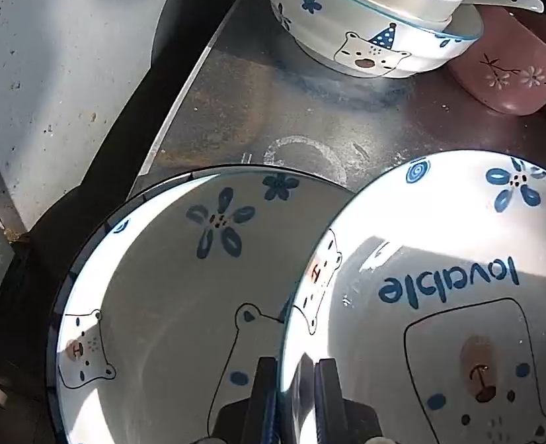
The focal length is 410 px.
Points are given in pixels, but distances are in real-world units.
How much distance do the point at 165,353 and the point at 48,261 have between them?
134mm

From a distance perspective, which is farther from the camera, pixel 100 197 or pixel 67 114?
pixel 100 197

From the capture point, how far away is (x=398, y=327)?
0.139m

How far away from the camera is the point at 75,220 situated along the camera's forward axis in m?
0.271

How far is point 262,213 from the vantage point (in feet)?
0.634

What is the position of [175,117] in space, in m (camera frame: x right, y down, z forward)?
(-0.065, -0.070, 0.259)

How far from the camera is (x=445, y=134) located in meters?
0.334

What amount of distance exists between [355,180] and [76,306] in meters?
0.195

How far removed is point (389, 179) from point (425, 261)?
1.61 inches

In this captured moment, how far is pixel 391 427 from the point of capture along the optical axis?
0.400 feet

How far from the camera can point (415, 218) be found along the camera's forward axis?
14.8 centimetres

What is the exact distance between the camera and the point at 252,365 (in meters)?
0.171

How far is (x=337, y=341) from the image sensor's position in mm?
130

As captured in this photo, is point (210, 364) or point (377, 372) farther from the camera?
point (210, 364)

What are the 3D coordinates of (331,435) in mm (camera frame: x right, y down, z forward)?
(12, 45, 78)

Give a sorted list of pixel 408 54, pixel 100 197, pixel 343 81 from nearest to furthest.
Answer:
pixel 408 54 < pixel 100 197 < pixel 343 81

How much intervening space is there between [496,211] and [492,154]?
2.6cm

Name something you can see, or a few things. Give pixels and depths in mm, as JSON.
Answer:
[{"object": "matching plate", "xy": [160, 330], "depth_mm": 166}]
